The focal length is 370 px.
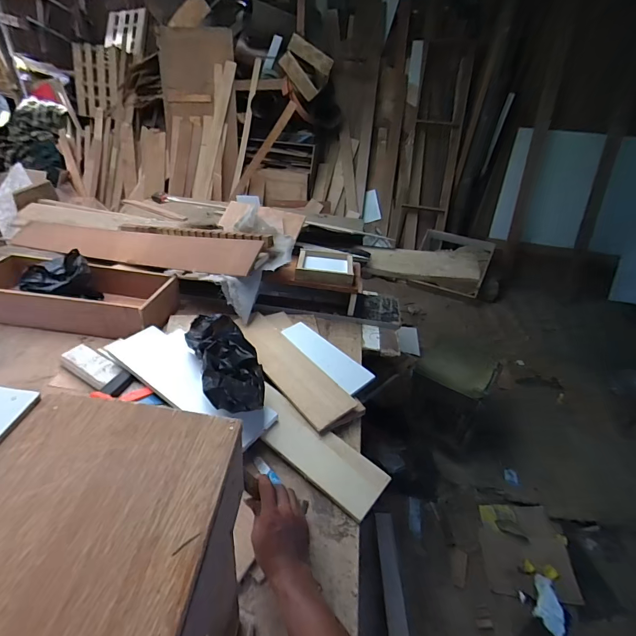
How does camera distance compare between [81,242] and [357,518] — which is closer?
[357,518]

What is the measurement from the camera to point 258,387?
31.30 inches

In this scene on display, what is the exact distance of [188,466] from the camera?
0.286 m

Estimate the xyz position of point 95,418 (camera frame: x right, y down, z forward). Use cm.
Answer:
(-18.6, 8.4, 31.4)

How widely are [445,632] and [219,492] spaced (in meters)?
1.375

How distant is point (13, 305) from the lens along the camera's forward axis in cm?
108.2

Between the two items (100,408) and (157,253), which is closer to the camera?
(100,408)

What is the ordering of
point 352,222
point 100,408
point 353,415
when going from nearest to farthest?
point 100,408 < point 353,415 < point 352,222

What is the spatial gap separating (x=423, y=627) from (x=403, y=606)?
80mm

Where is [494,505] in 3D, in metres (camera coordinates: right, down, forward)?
(0.721, 0.766, 1.530)

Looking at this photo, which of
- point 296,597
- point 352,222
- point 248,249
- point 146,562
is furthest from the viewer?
point 352,222

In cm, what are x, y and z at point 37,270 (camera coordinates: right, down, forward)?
(-80.8, -13.7, 108.0)

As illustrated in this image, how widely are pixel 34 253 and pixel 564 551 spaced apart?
218.5 centimetres

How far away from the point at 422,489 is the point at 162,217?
1751mm

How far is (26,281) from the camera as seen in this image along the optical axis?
3.487 ft

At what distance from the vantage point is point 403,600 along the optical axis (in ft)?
4.092

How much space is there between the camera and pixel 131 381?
90.1 cm

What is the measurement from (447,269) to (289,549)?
4.185 feet

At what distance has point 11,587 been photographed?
0.214 metres

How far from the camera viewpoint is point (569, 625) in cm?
122.9

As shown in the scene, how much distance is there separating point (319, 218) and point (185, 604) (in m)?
2.001

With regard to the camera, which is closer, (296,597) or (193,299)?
(296,597)

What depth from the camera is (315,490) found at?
2.476 feet
